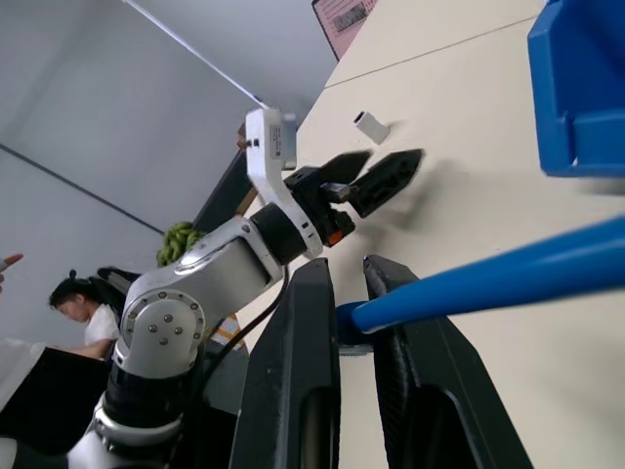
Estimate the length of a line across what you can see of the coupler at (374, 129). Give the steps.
Physical span: about 3.7 cm
Opposite edges: (357, 115), (385, 138)
Span in pixels = sqrt((385 - 357)^2 + (138 - 115)^2) = 36 px
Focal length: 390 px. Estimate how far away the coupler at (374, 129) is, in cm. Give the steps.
Distance from the camera = focal length * physical span / span in pixels = 390 * 3.7 / 36 = 40.1 cm
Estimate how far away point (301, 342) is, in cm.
6.4
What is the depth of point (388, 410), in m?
0.070
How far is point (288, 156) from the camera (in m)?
0.270
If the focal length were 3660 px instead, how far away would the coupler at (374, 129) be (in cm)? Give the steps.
Distance from the camera = focal length * physical span / span in pixels = 3660 * 3.7 / 36 = 376.2 cm
